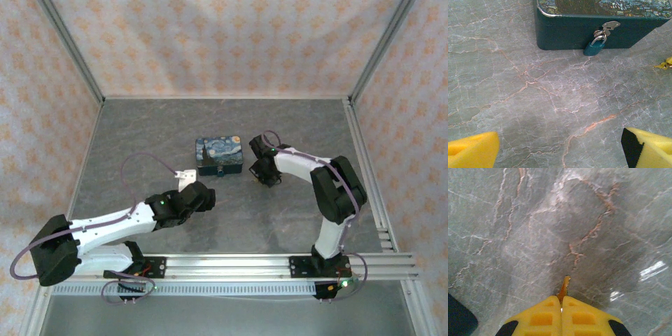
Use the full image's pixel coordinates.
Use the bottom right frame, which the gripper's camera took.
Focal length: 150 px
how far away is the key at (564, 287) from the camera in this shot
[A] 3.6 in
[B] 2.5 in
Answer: A
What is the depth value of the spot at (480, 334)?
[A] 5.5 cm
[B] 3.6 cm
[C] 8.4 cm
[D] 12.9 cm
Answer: D
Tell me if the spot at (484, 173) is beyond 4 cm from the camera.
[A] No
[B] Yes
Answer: B
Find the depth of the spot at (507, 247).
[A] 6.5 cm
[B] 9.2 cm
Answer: B
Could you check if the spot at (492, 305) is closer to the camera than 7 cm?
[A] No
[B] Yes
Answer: A
